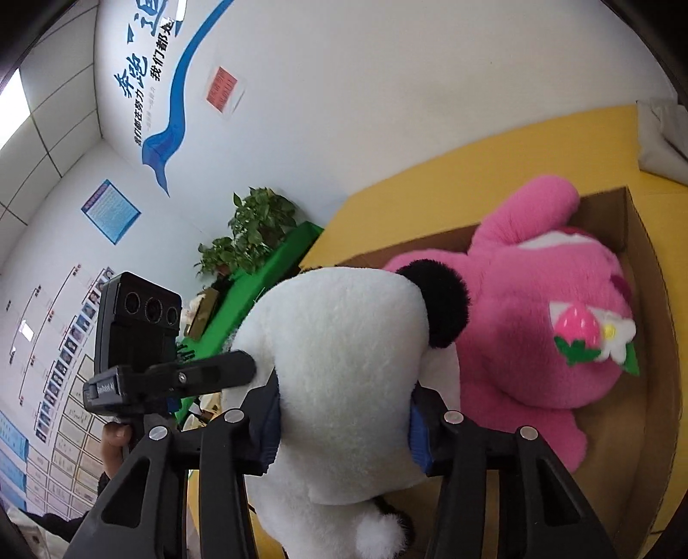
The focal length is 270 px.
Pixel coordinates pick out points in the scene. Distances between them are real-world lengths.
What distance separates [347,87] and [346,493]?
873 millimetres

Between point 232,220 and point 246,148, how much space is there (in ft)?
1.34

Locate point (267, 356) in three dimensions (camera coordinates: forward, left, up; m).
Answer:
(0.111, 0.033, -0.026)

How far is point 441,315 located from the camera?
10.7 centimetres

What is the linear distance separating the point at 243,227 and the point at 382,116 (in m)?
0.87

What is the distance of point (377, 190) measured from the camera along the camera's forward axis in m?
0.85

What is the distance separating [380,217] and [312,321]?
63.3cm

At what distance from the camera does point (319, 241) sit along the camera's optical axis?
91.7cm

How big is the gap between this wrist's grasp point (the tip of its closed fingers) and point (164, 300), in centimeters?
16.4

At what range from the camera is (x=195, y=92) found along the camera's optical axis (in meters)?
0.80

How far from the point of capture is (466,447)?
62 millimetres

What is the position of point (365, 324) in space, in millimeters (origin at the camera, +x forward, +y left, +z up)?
(98, -9, -10)

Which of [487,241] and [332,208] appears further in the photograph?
[332,208]

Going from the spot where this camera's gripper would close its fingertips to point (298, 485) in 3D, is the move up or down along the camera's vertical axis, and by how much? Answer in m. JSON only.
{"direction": "down", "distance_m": 0.052}

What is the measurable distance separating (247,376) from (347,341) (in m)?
0.05

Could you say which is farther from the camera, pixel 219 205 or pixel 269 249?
pixel 219 205

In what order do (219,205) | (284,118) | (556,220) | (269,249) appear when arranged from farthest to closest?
(219,205)
(269,249)
(284,118)
(556,220)

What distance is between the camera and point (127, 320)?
0.465 feet

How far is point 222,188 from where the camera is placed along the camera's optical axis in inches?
55.89

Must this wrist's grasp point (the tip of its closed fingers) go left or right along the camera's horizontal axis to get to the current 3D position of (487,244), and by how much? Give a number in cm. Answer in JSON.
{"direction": "right", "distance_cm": 12.5}

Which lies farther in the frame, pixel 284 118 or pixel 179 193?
pixel 179 193

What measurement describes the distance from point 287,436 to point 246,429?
0.082ft

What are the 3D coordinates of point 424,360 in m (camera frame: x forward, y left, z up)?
(0.111, -0.036, -0.029)

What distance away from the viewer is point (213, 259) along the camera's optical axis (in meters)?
2.05

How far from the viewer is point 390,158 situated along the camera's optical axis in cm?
77.8

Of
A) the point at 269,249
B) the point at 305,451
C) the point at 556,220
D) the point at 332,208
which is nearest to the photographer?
the point at 305,451

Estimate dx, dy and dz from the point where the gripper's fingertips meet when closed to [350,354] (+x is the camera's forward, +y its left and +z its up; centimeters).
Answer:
(-3.4, -0.2, 1.5)
